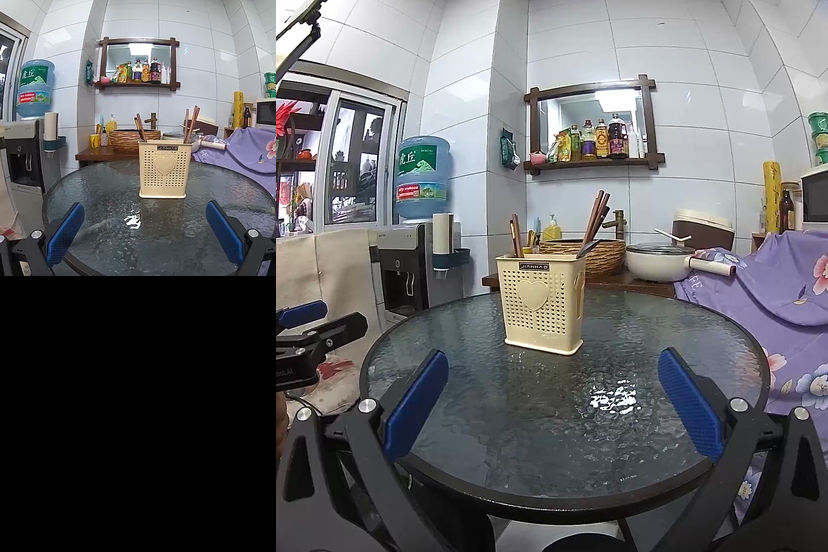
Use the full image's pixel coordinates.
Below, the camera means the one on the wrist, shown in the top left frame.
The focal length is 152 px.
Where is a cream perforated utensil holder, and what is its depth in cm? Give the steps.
Location: (162, 169)
Endpoints: (139, 169), (188, 169)
Span in pixels = 188 - 139 = 49 px
Actual span ~ 12.9 cm
Depth = focal length * actual span / span in pixels = 152 * 12.9 / 49 = 40.0 cm
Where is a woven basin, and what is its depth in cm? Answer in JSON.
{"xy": [133, 139], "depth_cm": 96.9}
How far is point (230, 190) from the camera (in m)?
0.46
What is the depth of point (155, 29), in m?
1.13
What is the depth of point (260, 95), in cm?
97.7
